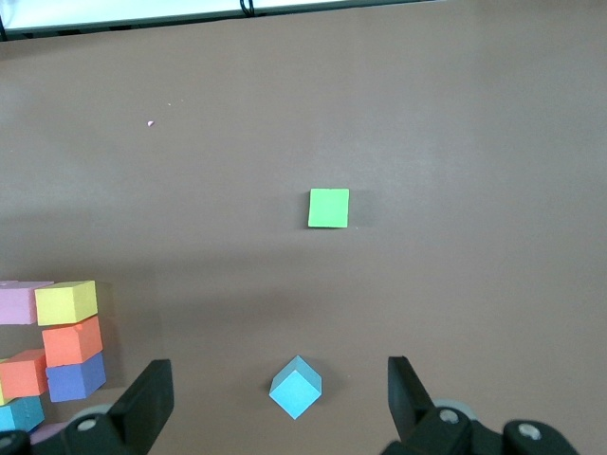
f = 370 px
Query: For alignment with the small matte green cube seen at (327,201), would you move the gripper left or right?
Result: right
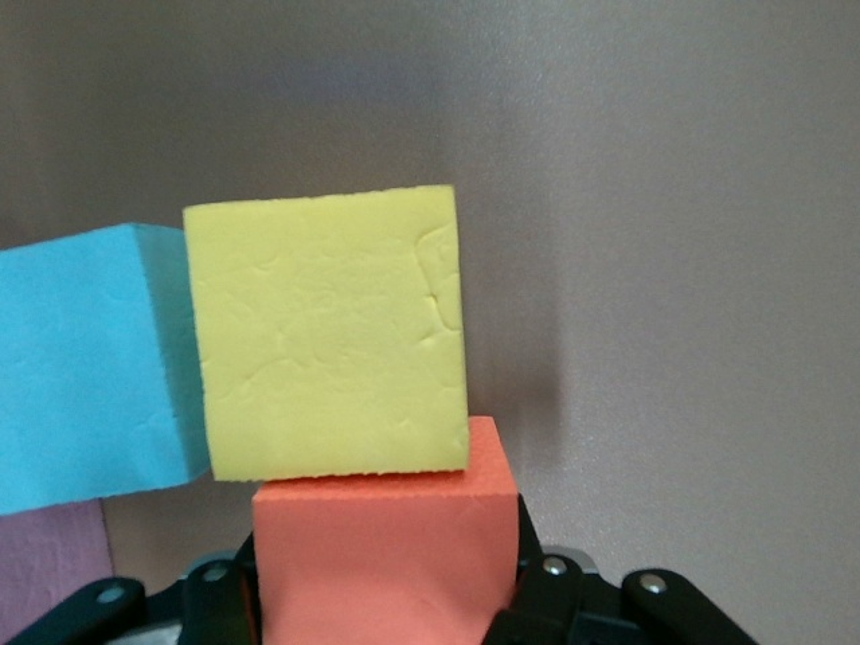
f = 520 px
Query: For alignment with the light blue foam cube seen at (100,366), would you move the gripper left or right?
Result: left
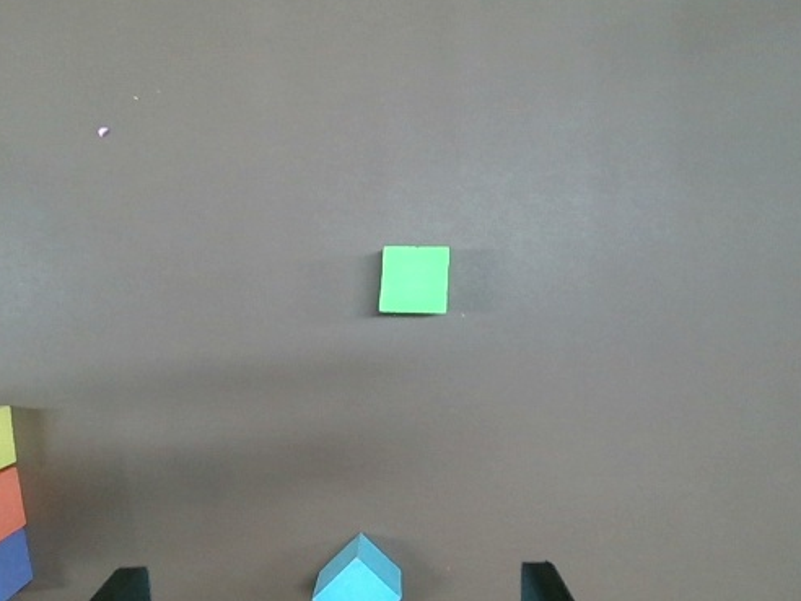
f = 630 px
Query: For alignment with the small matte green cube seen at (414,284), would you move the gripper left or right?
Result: right
